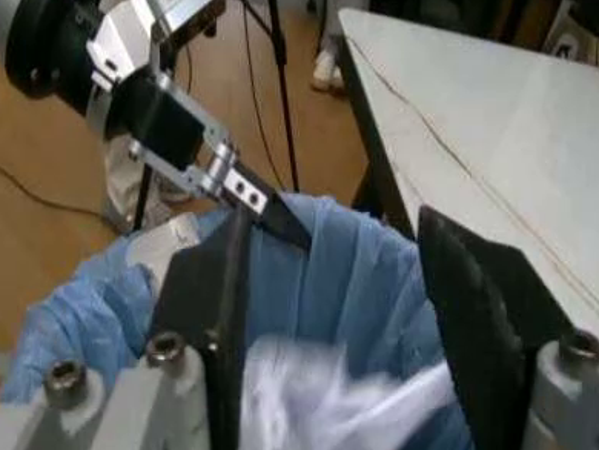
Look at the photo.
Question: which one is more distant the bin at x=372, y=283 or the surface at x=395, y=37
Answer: surface at x=395, y=37

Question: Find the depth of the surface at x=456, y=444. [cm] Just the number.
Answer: 30.6

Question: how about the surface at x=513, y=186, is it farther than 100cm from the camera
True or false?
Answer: False

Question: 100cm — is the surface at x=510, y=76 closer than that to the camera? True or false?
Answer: True

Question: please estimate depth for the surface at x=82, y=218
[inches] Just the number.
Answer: 56.0

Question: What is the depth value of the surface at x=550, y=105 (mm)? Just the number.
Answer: 585

